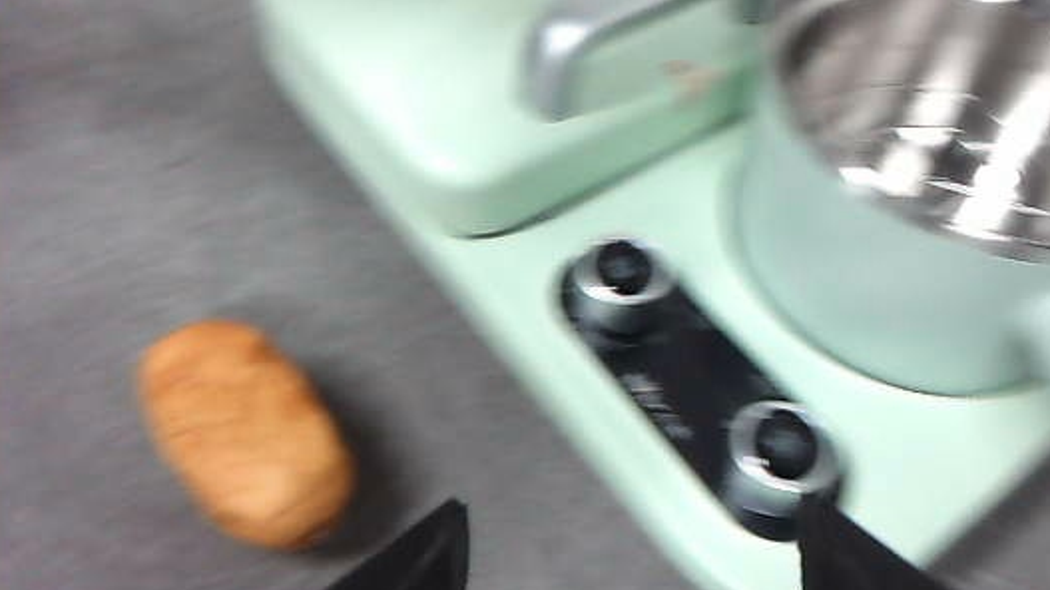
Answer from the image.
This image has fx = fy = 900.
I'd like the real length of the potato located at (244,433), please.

95 mm

